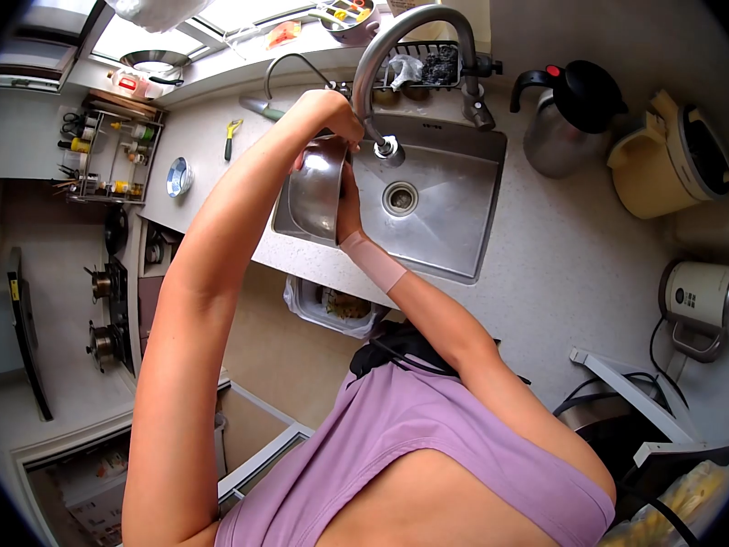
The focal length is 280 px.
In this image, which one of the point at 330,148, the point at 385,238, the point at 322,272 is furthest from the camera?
the point at 385,238

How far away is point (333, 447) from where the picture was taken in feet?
0.798

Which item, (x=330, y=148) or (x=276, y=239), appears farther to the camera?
(x=276, y=239)

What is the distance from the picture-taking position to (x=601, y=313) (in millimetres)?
448

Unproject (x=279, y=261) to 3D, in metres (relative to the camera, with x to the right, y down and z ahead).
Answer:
(-0.226, -0.031, 0.725)

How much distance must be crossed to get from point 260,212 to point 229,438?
9.083 ft

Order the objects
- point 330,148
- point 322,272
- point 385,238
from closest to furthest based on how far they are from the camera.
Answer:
point 330,148, point 322,272, point 385,238

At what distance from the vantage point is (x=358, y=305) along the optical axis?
0.890 metres

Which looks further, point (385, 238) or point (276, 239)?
point (385, 238)

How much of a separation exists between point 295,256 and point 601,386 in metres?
0.843

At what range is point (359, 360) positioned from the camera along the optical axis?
0.524 meters

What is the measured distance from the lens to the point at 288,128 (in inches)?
8.53

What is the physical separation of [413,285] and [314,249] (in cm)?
37.4

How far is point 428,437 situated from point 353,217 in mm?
301

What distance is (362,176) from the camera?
890 millimetres

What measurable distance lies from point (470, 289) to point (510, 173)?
0.878ft

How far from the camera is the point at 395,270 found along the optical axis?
0.382m

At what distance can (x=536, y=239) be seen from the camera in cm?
50.4

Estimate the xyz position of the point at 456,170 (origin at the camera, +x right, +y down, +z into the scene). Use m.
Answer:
(0.285, -0.319, 0.797)

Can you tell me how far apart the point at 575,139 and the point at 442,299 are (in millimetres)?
350

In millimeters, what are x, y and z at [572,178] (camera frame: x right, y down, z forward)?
(446, -200, 453)

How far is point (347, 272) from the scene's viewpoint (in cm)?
66.0
